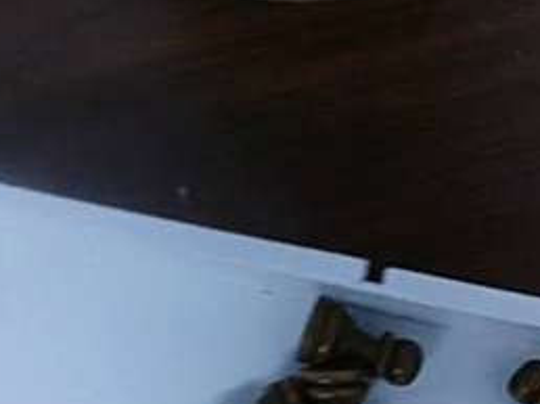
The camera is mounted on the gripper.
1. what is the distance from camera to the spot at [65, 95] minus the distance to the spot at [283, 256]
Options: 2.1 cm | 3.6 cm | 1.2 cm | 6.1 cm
6.1 cm
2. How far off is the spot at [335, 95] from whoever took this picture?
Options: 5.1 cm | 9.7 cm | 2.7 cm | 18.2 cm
18.2 cm
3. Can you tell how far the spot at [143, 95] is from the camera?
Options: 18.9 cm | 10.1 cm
18.9 cm
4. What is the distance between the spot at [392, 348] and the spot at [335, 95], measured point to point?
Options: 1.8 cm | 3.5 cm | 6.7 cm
6.7 cm
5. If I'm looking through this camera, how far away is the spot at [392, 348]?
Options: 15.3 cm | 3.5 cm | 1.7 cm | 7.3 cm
15.3 cm
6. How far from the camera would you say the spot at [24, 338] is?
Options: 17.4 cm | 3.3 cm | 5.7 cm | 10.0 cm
17.4 cm
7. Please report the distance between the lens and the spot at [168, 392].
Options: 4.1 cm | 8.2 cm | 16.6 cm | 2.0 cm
16.6 cm
